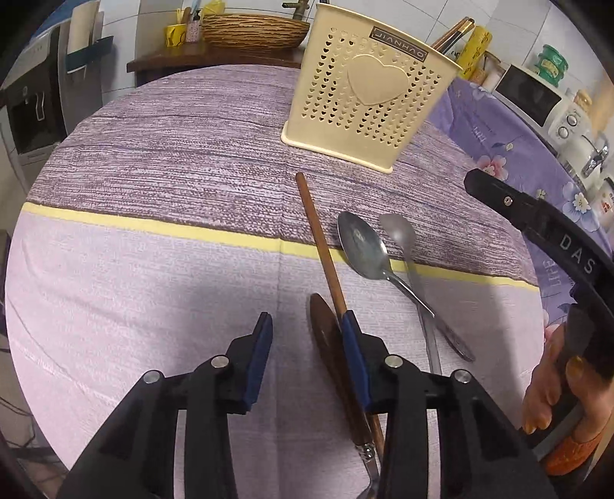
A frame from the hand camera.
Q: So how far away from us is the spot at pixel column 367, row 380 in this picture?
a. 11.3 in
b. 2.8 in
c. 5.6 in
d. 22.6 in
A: b.
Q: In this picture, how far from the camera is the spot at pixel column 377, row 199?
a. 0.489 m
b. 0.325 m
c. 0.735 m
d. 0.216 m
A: d.
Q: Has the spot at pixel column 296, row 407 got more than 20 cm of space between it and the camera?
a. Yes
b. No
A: b.
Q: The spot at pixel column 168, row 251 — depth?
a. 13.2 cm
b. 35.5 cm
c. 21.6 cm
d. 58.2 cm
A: a.
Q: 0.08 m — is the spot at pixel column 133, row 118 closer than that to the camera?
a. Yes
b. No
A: b.
